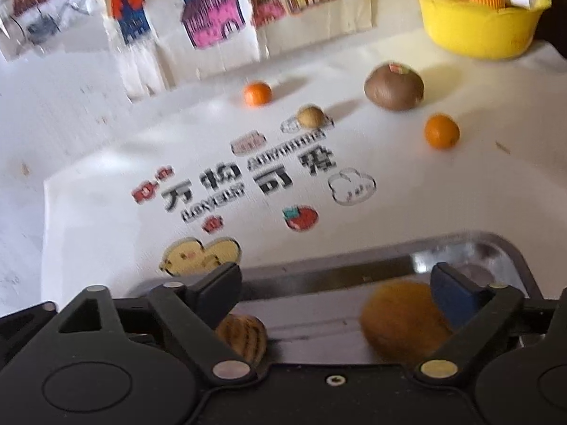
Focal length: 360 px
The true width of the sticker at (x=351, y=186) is 3.9 centimeters.
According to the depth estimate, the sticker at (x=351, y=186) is 31.4 centimeters from the camera.
